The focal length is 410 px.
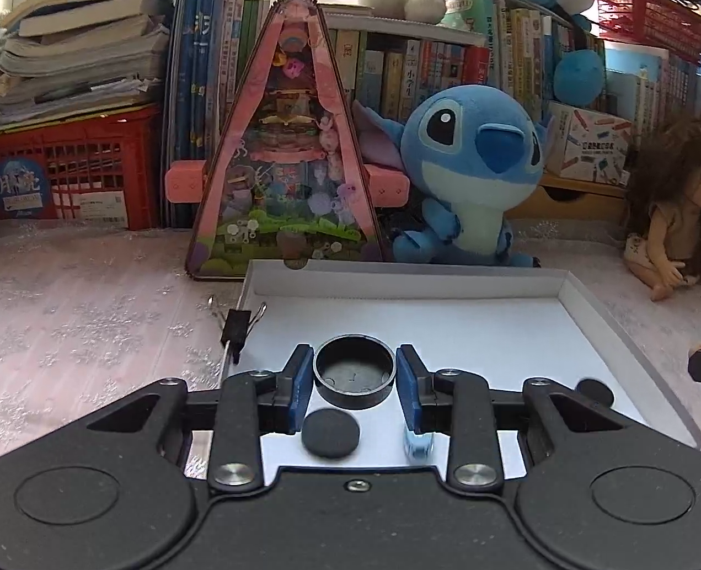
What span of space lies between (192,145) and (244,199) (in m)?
0.12

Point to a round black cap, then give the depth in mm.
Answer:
[353,371], 160 mm

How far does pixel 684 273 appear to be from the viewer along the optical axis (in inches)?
16.93

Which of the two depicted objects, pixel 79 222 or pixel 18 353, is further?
pixel 79 222

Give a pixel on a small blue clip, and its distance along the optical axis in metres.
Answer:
[417, 445], 0.212 metres

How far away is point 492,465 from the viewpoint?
0.06 meters

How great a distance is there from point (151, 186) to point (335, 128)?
219mm

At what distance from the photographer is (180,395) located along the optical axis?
9.0 centimetres

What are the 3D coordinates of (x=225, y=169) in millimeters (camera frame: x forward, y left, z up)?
(315, 102, 93)

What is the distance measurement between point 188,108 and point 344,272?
240mm

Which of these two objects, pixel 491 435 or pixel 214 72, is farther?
pixel 214 72

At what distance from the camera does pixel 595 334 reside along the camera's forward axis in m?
0.32

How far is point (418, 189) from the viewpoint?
38.7cm

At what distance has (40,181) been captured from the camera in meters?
0.36

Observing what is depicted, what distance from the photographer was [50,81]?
0.30 meters

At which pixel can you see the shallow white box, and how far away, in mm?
[626, 346], 278 mm

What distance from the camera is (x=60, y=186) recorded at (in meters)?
0.37

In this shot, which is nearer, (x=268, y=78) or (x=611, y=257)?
(x=268, y=78)

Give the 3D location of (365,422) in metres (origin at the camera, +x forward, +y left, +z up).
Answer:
(0.239, -0.009, -0.083)

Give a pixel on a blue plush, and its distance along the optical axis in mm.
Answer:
(471,172), 339 mm

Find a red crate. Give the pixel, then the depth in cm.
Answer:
(62,172), 36.5 cm

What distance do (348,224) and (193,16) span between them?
0.26 meters

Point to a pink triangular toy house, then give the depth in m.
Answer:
(285, 172), 0.338 m
